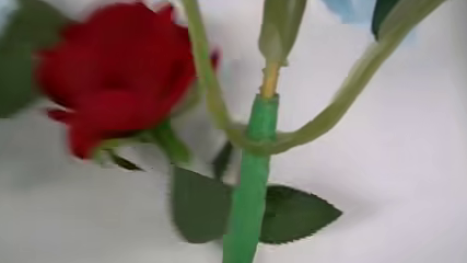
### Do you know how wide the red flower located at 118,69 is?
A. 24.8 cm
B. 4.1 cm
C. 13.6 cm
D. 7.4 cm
D. 7.4 cm

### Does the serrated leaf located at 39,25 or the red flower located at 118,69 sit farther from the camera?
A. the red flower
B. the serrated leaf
B. the serrated leaf

